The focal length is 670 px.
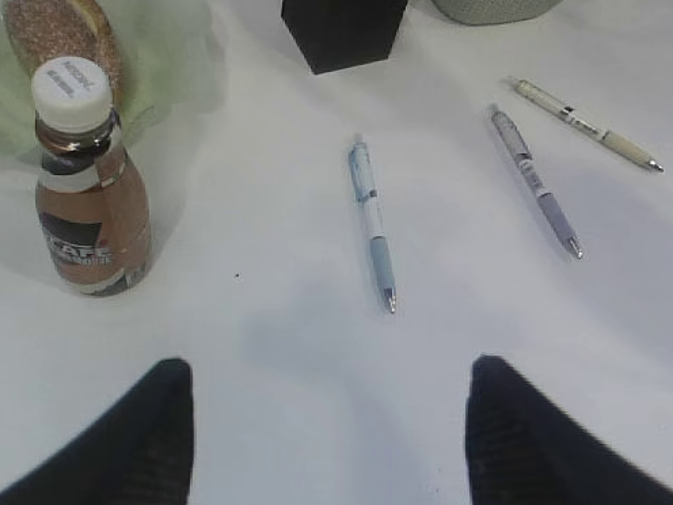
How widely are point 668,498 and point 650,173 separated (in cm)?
53.8

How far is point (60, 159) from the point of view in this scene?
1.007ft

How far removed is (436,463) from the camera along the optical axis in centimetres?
40.5

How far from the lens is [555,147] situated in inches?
21.76

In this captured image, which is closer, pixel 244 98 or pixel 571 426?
pixel 571 426

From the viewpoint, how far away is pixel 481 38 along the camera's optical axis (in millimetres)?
603

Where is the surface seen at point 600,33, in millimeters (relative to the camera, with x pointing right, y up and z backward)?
(251, 209, -639)

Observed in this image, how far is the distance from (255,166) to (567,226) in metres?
0.236

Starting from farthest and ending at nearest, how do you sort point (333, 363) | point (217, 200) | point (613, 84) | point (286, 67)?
point (613, 84) > point (286, 67) > point (217, 200) > point (333, 363)

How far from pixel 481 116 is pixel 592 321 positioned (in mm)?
188

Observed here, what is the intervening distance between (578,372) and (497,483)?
1.242 ft

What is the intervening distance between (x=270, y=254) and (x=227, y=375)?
8.9cm

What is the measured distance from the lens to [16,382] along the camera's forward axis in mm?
378

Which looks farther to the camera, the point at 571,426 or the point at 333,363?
the point at 333,363

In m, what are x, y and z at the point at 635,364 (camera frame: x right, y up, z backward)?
(0.204, -0.076, -0.467)

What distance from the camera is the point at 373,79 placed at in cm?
55.2

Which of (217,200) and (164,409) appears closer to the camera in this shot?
(164,409)

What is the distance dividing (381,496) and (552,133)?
0.331 meters

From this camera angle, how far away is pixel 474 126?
0.548m

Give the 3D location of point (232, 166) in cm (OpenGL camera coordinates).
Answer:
(-7.5, 6.3, -48.0)

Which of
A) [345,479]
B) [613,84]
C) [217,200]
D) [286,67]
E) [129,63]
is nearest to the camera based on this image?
[345,479]

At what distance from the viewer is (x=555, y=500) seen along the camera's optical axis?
0.082 m

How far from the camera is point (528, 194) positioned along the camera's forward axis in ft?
1.714
